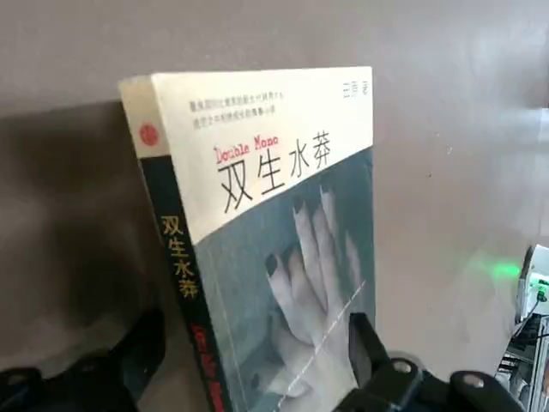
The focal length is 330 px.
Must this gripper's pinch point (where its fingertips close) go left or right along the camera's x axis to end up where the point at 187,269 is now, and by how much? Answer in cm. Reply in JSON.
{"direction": "left", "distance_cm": 2.0}

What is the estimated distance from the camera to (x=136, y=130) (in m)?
0.092

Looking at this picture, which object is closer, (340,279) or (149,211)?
(149,211)

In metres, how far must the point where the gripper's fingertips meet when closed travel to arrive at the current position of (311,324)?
0.035

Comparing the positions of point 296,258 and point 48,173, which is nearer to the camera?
point 48,173

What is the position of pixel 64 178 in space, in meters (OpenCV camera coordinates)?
(-0.073, -0.011, 0.113)

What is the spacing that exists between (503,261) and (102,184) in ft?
2.671

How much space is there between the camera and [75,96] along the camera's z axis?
4.41 inches

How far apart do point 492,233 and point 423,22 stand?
1.495 ft

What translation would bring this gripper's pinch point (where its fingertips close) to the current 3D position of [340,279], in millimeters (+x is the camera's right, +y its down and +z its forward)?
(47, -9, 47)

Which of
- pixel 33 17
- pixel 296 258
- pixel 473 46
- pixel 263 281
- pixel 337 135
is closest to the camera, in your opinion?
pixel 33 17

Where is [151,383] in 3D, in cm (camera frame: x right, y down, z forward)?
(-5.6, 7.8, 14.9)

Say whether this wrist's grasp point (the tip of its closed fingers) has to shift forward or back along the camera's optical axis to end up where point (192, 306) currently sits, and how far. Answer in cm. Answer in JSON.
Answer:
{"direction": "back", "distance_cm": 4.6}

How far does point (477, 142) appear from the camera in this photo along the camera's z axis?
1.468 feet

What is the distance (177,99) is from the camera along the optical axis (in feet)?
0.307

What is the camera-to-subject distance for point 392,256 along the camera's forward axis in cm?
30.9

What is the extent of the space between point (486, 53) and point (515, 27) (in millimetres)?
145

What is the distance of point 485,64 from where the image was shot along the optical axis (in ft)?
1.388

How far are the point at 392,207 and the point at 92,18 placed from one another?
0.254 m

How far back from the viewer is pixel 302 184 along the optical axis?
0.158 metres

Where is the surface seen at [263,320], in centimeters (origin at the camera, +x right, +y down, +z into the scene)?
(-0.5, 4.6, 13.8)

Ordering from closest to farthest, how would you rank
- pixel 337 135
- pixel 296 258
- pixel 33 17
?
pixel 33 17 → pixel 296 258 → pixel 337 135

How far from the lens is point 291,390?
16.1 centimetres

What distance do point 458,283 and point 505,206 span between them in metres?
0.266

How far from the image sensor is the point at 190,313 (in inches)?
4.38

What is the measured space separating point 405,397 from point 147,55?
14.1cm
